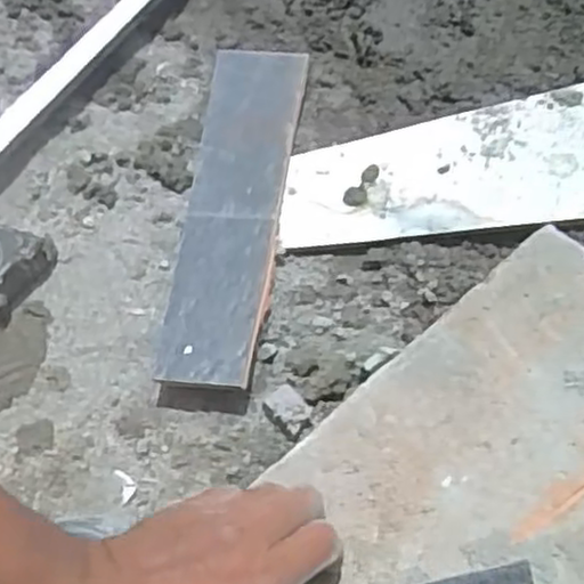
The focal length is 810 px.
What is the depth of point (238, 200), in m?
0.591
